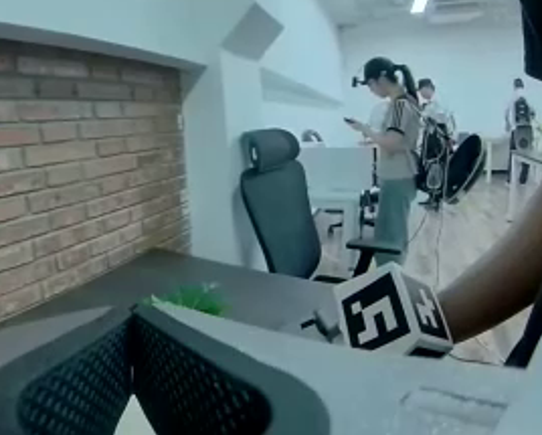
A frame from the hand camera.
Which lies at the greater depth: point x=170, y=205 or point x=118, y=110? point x=170, y=205
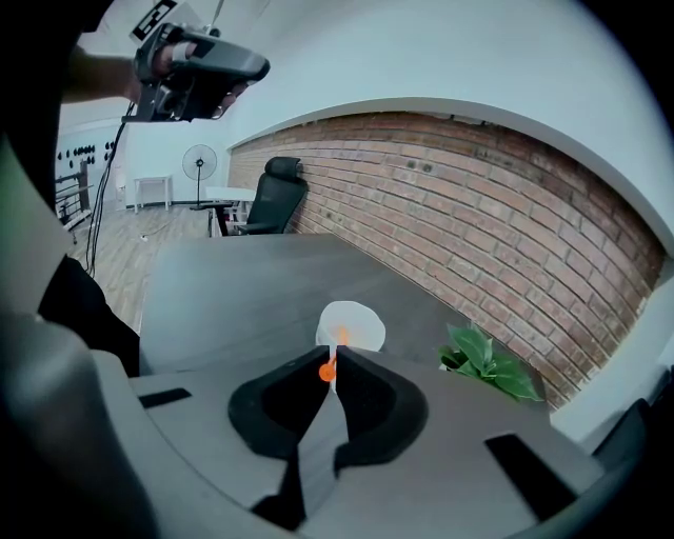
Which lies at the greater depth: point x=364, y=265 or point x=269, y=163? point x=269, y=163
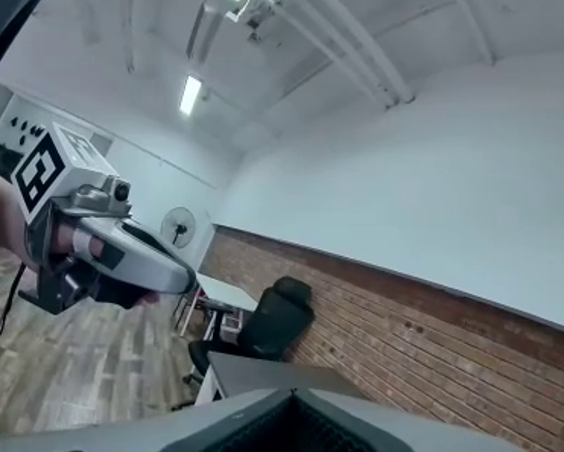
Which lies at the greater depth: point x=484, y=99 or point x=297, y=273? point x=297, y=273
